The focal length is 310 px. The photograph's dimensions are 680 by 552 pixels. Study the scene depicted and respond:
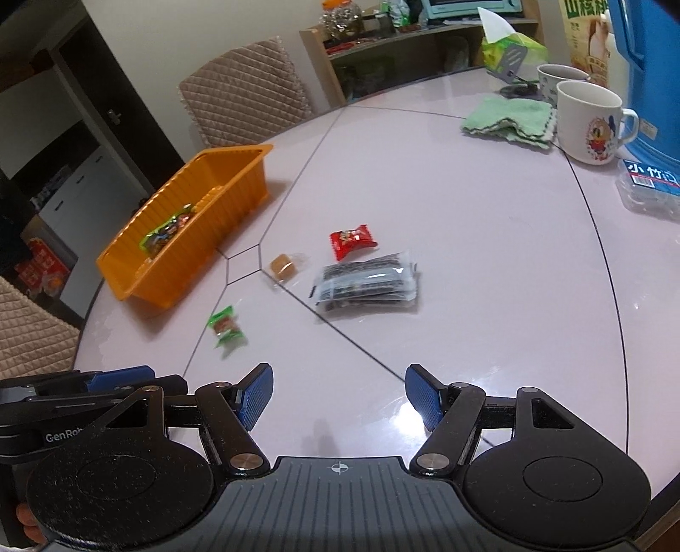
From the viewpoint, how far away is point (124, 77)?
1871mm

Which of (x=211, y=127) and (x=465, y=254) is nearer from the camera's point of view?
(x=465, y=254)

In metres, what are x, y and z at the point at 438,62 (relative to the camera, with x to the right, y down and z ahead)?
(0.458, -1.058, 1.126)

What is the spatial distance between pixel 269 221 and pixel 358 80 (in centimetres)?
114.4

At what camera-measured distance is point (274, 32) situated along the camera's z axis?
0.97 m

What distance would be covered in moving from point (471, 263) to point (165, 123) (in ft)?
4.86

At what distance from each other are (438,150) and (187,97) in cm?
104.2

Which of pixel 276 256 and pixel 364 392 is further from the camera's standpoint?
pixel 276 256

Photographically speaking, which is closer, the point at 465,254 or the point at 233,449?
the point at 233,449

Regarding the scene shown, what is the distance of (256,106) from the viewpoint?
1016mm

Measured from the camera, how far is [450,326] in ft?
0.75

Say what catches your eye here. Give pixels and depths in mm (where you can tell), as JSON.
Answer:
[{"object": "padded chair", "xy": [246, 98], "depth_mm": 986}, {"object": "green cloth", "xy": [510, 121], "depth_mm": 313}, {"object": "green-wrapped candy", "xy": [226, 327], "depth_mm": 285}, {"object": "red packet", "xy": [352, 240], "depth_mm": 293}, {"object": "cartoon mug", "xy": [588, 121]}, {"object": "orange tray", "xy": [237, 200], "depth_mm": 388}]

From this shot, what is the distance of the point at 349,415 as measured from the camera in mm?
215

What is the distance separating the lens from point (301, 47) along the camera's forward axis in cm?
104.2

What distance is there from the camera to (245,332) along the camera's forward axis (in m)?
0.29

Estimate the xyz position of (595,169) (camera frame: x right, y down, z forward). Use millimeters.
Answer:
(301, -145, 262)

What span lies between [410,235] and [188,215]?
14.00 inches

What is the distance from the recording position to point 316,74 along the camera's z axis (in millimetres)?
1147
